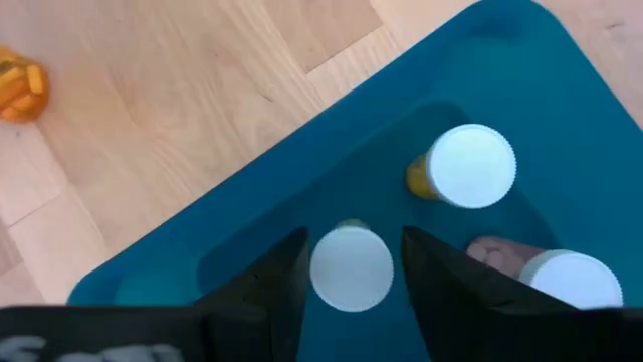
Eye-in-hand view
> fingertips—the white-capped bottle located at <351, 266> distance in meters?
That's about 0.012 m.
